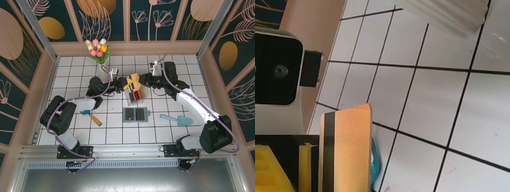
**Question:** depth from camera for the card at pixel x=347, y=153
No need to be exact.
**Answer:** roughly 0.10 m

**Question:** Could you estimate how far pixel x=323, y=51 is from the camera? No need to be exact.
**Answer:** roughly 0.75 m

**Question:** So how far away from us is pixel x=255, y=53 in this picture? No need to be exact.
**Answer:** roughly 0.17 m

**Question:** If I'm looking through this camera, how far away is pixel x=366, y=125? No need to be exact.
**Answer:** roughly 0.09 m

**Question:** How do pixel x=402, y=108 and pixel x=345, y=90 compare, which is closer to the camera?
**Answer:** pixel x=402, y=108

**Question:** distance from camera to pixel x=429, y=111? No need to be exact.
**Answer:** roughly 0.43 m

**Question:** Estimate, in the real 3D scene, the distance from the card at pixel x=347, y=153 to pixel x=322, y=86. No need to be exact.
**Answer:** roughly 0.62 m

